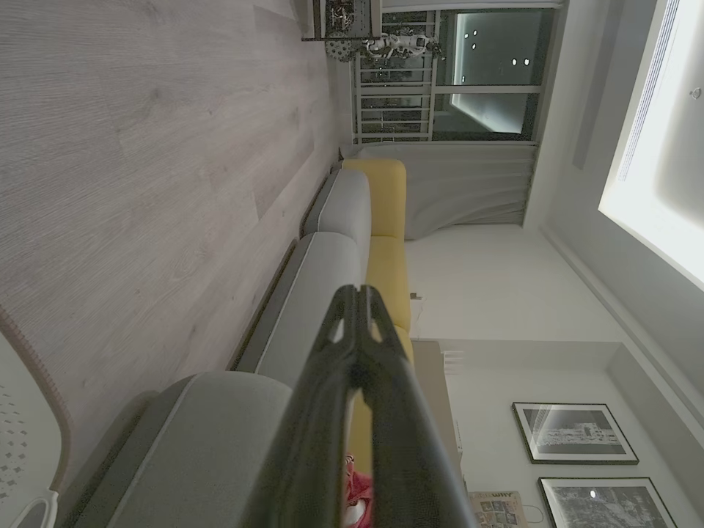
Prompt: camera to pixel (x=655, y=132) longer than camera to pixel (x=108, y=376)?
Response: yes

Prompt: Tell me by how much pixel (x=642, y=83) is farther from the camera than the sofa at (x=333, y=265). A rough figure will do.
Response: ~1.0 meters

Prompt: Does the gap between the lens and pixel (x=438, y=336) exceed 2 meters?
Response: yes

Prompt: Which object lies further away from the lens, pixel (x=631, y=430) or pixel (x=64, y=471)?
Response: pixel (x=631, y=430)

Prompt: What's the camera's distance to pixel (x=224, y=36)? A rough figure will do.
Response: ~1.1 meters

